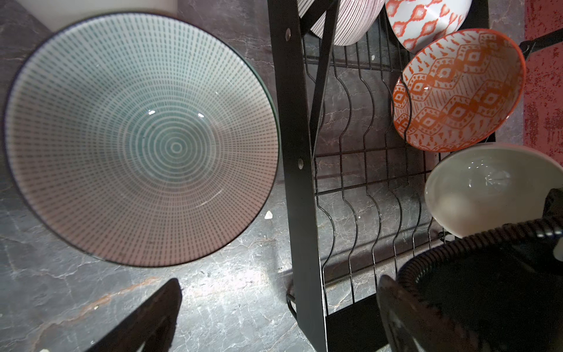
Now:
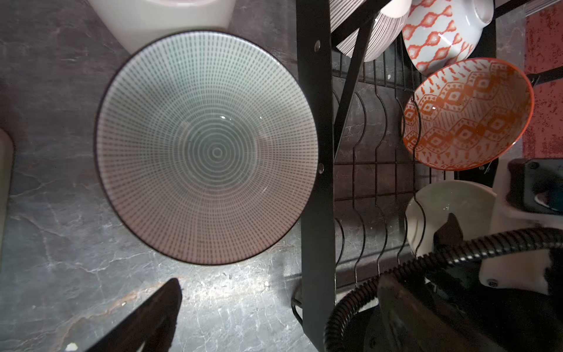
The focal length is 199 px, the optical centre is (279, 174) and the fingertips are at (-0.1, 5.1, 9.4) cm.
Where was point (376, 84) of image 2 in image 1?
[360, 67]
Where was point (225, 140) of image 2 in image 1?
[184, 134]
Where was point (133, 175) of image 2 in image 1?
[67, 176]
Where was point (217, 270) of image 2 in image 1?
[193, 269]
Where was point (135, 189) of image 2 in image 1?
[70, 191]
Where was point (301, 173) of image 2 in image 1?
[263, 164]
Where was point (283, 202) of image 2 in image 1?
[246, 195]
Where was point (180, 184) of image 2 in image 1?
[135, 182]
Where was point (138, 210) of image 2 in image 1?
[70, 213]
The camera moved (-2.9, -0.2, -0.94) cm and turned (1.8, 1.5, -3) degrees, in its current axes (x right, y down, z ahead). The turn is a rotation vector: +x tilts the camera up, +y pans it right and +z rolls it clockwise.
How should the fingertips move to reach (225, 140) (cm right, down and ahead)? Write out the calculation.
Match in image 1: (184, 134)
Lens distortion: small
With the camera's turn undone = (184, 134) rotated by (-1.8, -1.5, 3) degrees = (180, 135)
Shift in x = 180 − 225 = -45 px
Pixels from centre = 180 − 279 = -99 px
Depth = (focal length × move right − pixels from centre × move ahead) ÷ shift = (199 × (-2.9) − (-99) × (-0.94)) ÷ (-45) = (-577.1 − 93.06) ÷ (-45) = -670.16 ÷ (-45) = 14.9 cm
Right of the camera ≈ -4.0 cm
Down from the camera ≈ -2.4 cm
Offset = (right, down, depth) − fingertips = (-4.0, -2.4, 14.9) − (-0.1, 5.1, 9.4) = (-3.9, -7.5, 5.5) cm
Between the fingers? no
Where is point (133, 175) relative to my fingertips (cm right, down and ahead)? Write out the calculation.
Match in image 1: (67, 176)
Lens distortion: small
With the camera's turn undone = (67, 176) rotated by (-1.8, -1.5, 3) degrees = (56, 171)
Shift in x = 56 − 133 = -77 px
Pixels from centre = 56 − 279 = -223 px
Depth = (focal length × move right − pixels from centre × move ahead) ÷ shift = (199 × (-2.9) − (-223) × (-0.94)) ÷ (-77) = (-577.1 − 209.62) ÷ (-77) = -786.72 ÷ (-77) = 10.2 cm
Right of the camera = (x − centre x) × depth ÷ focal length = (133 − 279) × 10.2 ÷ 199 = -7.5 cm
Down from the camera = (y − centre y) × depth ÷ focal length = (175 − 174) × 10.2 ÷ 199 = 0.1 cm
Offset = (right, down, depth) − fingertips = (-7.5, 0.1, 10.2) − (-0.1, 5.1, 9.4) = (-7.4, -5.0, 0.8) cm
Between the fingers? no
